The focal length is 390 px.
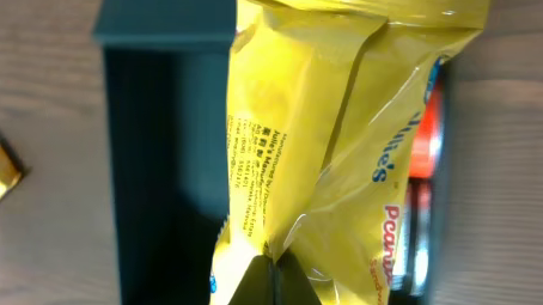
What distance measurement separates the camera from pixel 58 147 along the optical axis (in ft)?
1.166

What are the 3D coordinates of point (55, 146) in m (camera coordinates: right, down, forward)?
(-0.200, -0.006, 0.356)

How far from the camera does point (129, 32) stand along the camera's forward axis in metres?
0.217

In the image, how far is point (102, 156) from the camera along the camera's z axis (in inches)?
13.48

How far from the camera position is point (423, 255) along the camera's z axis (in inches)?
8.20

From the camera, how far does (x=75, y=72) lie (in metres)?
0.331

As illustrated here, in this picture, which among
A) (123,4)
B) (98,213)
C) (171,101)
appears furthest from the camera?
(98,213)

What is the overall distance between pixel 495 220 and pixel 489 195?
0.018 meters

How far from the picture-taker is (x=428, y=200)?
204 millimetres

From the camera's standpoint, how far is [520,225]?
25.3 cm

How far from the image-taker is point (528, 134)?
0.240 m

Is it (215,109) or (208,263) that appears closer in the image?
(215,109)

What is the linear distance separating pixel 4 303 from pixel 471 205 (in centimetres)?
47.6

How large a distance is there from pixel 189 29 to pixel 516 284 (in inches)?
10.45

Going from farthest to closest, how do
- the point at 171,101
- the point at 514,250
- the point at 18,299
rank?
the point at 18,299
the point at 171,101
the point at 514,250

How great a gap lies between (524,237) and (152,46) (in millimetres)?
264

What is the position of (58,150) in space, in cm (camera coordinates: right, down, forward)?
(-19.7, -0.2, 35.6)

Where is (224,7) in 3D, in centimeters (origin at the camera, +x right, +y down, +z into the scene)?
(-2.5, -7.7, 20.4)

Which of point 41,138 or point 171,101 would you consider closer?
point 171,101

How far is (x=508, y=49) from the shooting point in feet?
0.765

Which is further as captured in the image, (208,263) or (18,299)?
(18,299)

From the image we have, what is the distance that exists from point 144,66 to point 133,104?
0.091 feet

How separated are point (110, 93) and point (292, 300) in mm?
206
